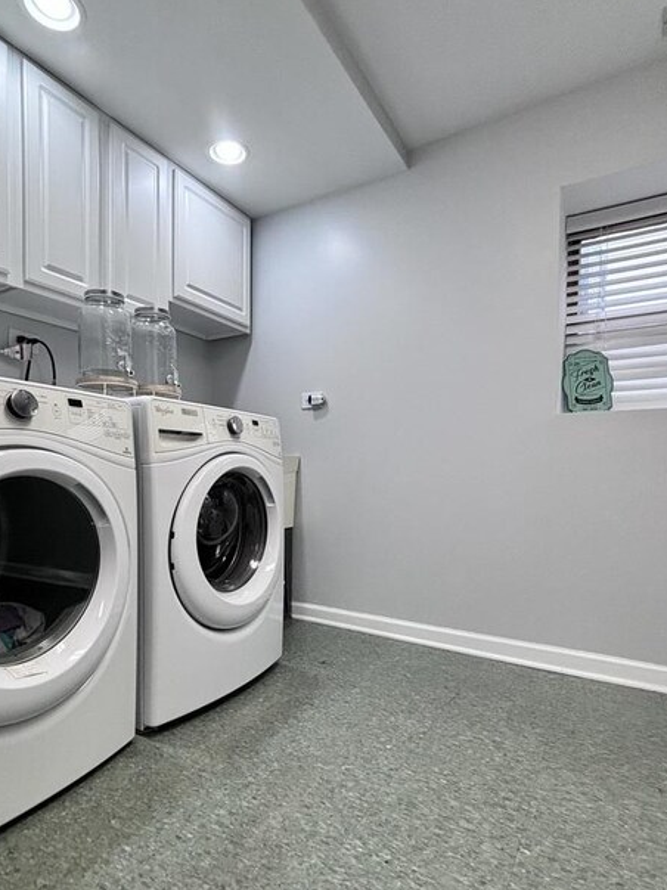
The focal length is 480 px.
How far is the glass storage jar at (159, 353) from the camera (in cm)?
211.5
